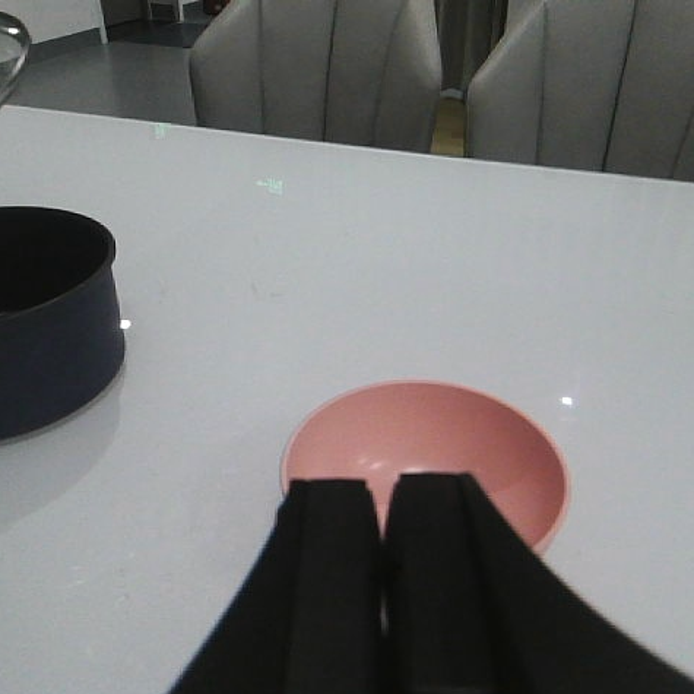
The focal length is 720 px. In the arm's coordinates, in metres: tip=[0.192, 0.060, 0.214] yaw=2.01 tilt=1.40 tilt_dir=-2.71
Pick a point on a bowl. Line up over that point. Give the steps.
Bowl: pixel (380, 431)
Going straight down, the gripper lands at: (383, 531)
Gap right in the image ≈ 0.000 m
Gap up in the image ≈ 0.229 m
Image right, in the arm's axes = (cos(yaw), sin(yaw)) = (cos(2.01), sin(2.01)) = (-0.425, 0.905)
Image up, in the arm's axes = (-sin(yaw), cos(yaw)) = (-0.905, -0.425)
Move = gap right × image right + gap up × image up = 0.000 × (-0.425, 0.905) + 0.229 × (-0.905, -0.425) = (-0.207, -0.097) m
Goal = tip + move = (0.192, 0.060) + (-0.207, -0.097) = (-0.015, -0.037) m
Distance to move = √((-0.207)² + (-0.097)²) = 0.229 m
Lined up before the move (within 0.02 m)? 0.229 ≥ 0.02, so no
